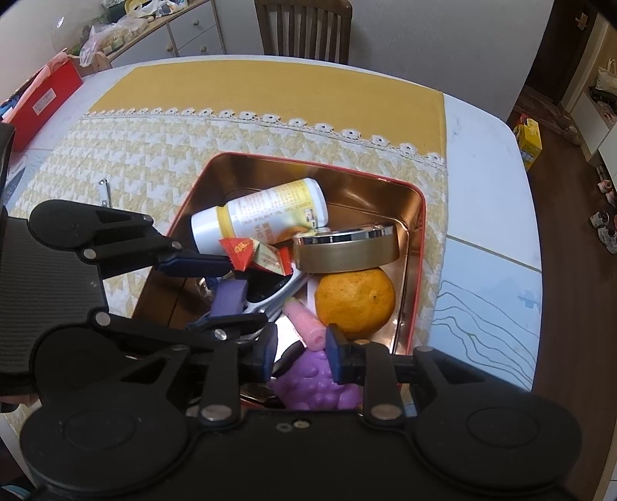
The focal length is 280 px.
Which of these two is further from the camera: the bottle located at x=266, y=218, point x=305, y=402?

bottle located at x=266, y=218

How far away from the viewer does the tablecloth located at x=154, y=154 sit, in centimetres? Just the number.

32.2

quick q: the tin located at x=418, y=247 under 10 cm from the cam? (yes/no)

no

